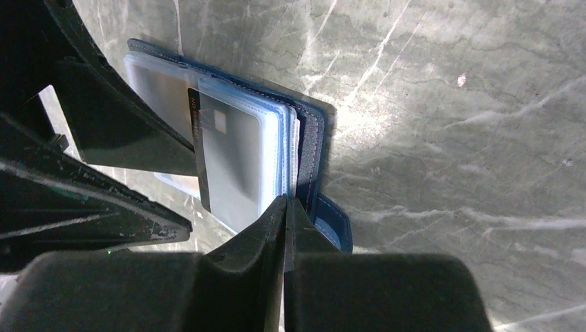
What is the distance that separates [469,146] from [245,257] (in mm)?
74

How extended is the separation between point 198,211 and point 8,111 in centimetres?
13.8

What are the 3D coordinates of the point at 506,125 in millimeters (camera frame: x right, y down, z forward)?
(59, -11, 84)

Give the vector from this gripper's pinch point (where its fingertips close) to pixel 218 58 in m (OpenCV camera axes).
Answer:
(-0.035, -0.073, 0.005)

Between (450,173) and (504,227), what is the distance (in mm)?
23

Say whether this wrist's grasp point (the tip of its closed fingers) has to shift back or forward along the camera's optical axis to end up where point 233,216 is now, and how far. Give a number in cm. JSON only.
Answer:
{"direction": "forward", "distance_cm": 3.4}

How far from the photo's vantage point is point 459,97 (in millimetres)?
89

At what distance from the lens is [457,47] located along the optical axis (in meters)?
0.08

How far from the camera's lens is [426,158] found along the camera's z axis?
0.10 metres

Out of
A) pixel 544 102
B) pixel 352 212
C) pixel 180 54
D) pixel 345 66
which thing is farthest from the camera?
pixel 180 54

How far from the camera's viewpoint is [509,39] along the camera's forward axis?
0.08m

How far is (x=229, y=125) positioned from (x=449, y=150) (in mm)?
100

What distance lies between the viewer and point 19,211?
0.12 meters

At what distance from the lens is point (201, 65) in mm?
165

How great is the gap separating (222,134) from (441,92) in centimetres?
10.7

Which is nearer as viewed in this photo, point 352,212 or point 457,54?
point 457,54

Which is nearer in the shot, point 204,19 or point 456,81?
point 456,81

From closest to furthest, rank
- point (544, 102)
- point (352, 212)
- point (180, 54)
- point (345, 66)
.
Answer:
1. point (544, 102)
2. point (345, 66)
3. point (352, 212)
4. point (180, 54)

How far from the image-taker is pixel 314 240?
0.291ft

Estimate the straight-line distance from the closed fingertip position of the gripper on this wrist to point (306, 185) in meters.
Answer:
0.01

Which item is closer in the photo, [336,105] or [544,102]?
[544,102]

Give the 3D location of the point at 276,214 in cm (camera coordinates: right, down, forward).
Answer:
(-0.9, 1.9, 11.4)

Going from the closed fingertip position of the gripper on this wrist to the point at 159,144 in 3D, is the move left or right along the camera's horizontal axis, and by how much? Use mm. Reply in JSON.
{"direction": "left", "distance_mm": 76}

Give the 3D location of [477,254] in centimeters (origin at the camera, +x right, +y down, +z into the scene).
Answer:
(6.3, 3.2, 10.4)

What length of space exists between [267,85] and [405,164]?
7.1 cm

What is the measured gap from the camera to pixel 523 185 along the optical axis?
0.09m

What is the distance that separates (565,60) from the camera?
0.234 feet
